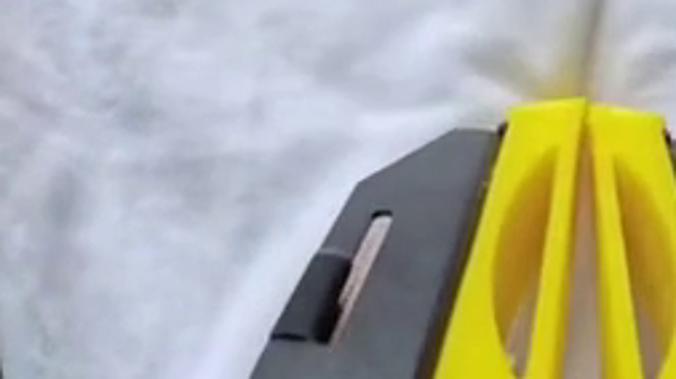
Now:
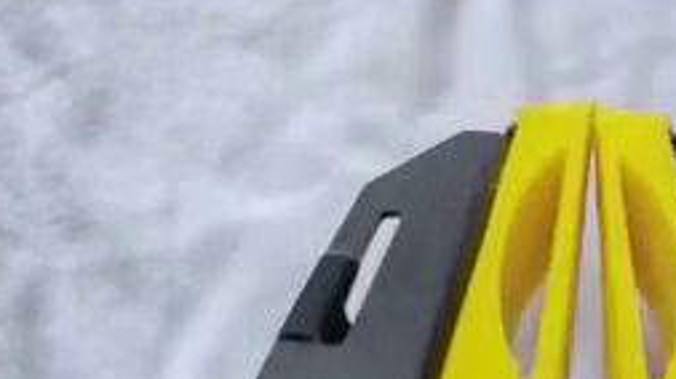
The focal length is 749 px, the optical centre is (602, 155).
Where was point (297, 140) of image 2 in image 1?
[421, 48]
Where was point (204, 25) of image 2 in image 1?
out of view
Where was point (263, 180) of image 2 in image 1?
[374, 90]
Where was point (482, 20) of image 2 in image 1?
out of view
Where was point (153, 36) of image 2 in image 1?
out of view
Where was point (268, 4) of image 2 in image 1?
out of view
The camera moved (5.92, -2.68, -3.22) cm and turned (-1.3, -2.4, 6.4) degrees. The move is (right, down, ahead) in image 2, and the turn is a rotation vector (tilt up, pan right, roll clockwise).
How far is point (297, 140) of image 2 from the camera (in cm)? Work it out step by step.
In image 1: (421, 48)
Lens distortion: too large to triangulate
Depth by eye ≈ 25.5 cm
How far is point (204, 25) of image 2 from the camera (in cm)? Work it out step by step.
In image 1: out of view, so can't triangulate
Depth by eye ≈ 26.0 cm
